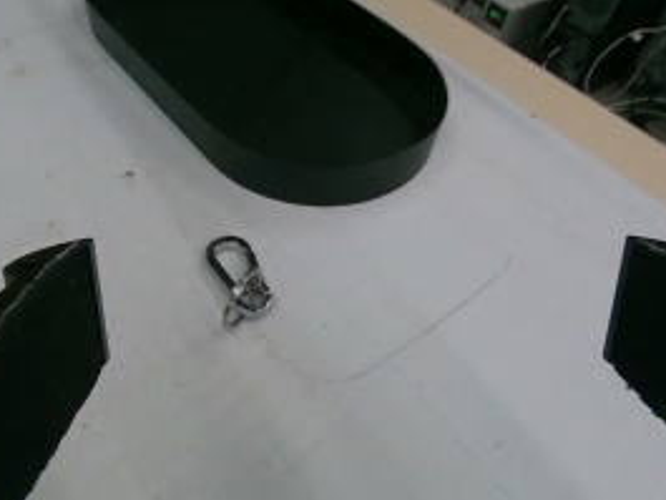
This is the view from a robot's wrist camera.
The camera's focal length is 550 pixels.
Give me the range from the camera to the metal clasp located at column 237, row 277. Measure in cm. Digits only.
26.4
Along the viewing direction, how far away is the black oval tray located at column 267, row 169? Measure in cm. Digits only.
28.0
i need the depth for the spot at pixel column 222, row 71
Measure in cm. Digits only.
36.1
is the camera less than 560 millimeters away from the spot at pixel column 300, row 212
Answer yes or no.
Yes
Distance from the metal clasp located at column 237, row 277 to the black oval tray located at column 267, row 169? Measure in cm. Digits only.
5.9
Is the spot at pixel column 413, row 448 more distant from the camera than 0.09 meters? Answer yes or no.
Yes
